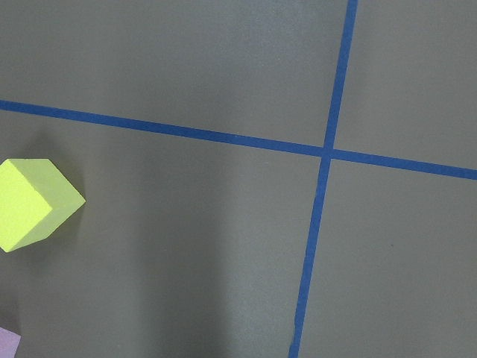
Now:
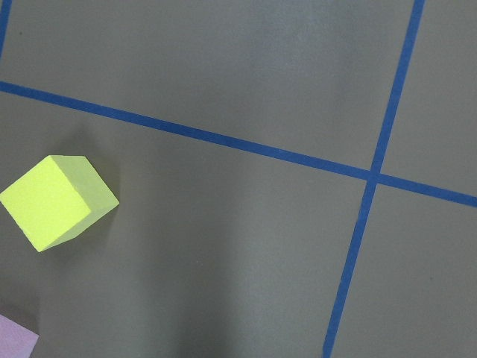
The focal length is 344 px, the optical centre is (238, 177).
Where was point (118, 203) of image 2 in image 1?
[84, 201]
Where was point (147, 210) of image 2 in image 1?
[113, 205]
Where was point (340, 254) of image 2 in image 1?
[303, 230]
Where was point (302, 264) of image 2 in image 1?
[266, 243]
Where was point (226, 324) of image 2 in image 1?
[200, 308]
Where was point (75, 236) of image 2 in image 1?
[46, 237]
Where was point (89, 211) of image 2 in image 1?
[51, 209]
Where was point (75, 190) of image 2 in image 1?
[35, 190]
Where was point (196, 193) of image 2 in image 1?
[158, 184]
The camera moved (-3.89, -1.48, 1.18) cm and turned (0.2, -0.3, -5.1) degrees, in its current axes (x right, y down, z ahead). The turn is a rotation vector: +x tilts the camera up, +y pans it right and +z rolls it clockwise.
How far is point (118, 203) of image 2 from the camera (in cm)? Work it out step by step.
Same point in image 1: (84, 201)
Lens distortion: small
Corrected for the turn = (84, 201) rotated by (-0.2, 0.3, 5.1) degrees = (85, 188)
Shift in x = 85 - 118 = -33 px
Pixels from centre = 85 - 238 = -153 px
Depth = (focal length × move right - pixels from centre × move ahead) / shift = (344 × (-3.89) - (-153) × 1.18) / (-33) = (-1338.16 - (-180.54)) / (-33) = -1157.62 / (-33) = 35.1 cm
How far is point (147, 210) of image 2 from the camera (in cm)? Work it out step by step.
Same point in image 1: (113, 205)
Lens distortion: small
Corrected for the turn = (113, 205) rotated by (-0.2, 0.3, 5.1) degrees = (113, 195)
Shift in x = 113 - 147 = -34 px
Pixels from centre = 113 - 238 = -125 px
Depth = (focal length × move right - pixels from centre × move ahead) / shift = (344 × (-3.89) - (-125) × 1.18) / (-34) = (-1338.16 - (-147.5)) / (-34) = -1190.66 / (-34) = 35.0 cm
